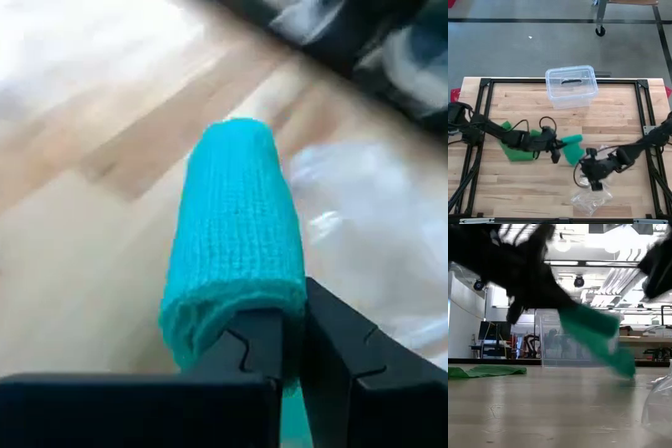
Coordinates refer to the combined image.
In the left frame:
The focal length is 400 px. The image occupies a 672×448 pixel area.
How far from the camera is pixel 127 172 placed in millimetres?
270

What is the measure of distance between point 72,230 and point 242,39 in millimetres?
330

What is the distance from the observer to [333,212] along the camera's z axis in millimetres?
317

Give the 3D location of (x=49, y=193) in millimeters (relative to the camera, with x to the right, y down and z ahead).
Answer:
(-101, -18, 238)

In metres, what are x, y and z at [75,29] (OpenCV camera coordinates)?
(-0.128, -0.168, 0.353)

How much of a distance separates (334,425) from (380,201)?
31.3cm

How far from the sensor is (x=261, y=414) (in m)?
0.034

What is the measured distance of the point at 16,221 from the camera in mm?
219

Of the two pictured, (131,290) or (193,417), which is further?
(131,290)

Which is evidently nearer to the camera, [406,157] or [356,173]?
[356,173]

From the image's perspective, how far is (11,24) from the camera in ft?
1.070

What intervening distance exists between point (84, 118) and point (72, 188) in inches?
2.61

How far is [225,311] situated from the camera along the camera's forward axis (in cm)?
8.5

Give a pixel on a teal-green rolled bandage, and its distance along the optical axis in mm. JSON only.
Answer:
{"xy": [233, 224], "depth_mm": 101}

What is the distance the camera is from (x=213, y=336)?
0.087 m

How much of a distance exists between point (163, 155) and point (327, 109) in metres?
0.219

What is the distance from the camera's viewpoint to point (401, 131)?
0.459m
